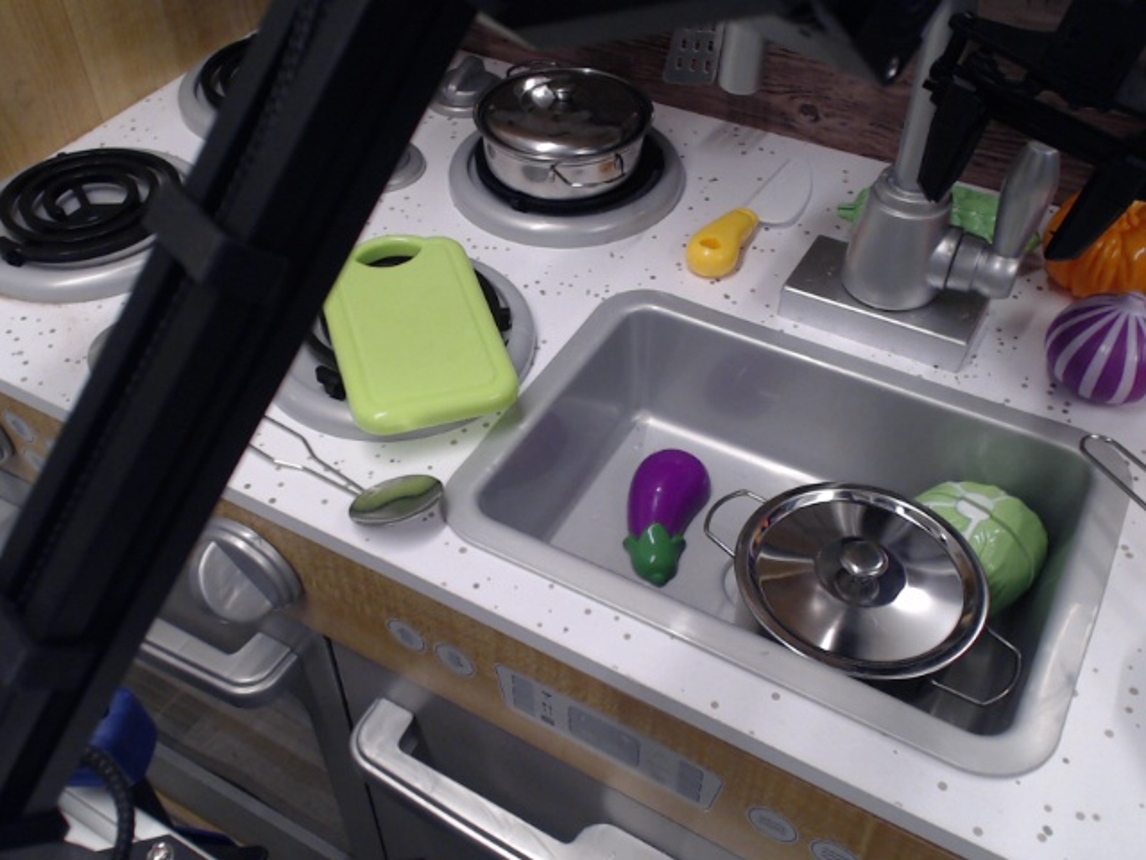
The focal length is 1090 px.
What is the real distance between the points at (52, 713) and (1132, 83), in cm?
41.1
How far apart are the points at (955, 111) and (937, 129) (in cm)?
1.0
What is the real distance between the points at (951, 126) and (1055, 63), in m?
0.04
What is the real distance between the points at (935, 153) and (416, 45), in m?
0.33
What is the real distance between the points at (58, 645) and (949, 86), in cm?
37.1
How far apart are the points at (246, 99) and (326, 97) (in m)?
0.02
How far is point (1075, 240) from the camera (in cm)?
42.7
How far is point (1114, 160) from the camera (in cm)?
40.1
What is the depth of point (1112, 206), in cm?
41.1
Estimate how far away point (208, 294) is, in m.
0.16
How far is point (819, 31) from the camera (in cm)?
16.9
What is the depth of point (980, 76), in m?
0.42
